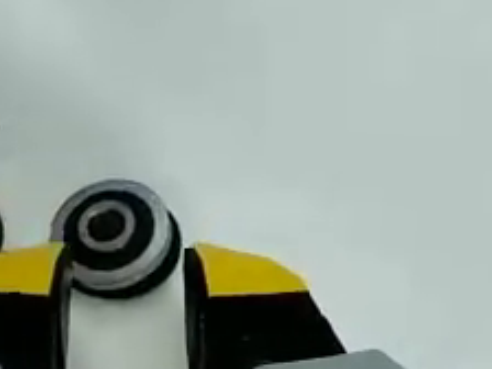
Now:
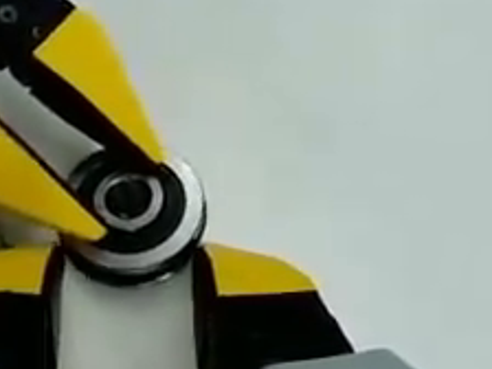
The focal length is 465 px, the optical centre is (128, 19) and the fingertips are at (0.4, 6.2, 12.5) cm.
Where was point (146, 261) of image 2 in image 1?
[126, 276]
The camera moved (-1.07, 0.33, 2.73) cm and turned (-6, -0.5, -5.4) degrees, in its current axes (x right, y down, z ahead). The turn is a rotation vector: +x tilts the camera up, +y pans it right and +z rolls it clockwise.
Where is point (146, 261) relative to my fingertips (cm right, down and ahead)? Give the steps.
In image 1: (126, 276)
Lens distortion: too large to triangulate
Depth: about 10.9 cm
Right of the camera: about 0.5 cm
Down from the camera: about 6.3 cm
From the fingertips = (right, down, depth) - fingertips = (0.5, 6.3, 10.9) - (0.4, 6.2, 12.5) = (0.1, 0.1, -1.6) cm
Would closing now pinch that exact spot? yes
